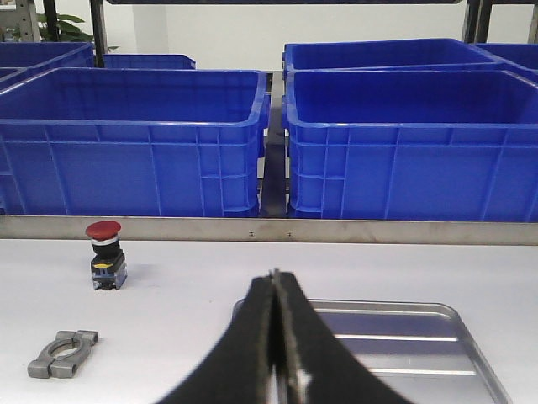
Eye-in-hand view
Ignoring left-right and up-down, how far ahead of the fingers along the gripper's pointing direction is the grey metal clamp block, in centimeters? Roughly is fine.
=> 19 cm.
Seen from my wrist camera, is the grey metal clamp block above or below my line, and how far, in centimeters? Roughly is fine.
=> Down 20 cm.
What does the arm have to do, in the gripper's frame, to bring its fingertips to the silver metal tray at (x=417, y=347), in centimeters? Roughly is fine.
=> Right 14 cm / down 21 cm / forward 22 cm.
Does the grey metal clamp block appear on the left or right relative to the tool tip?
=> Left.
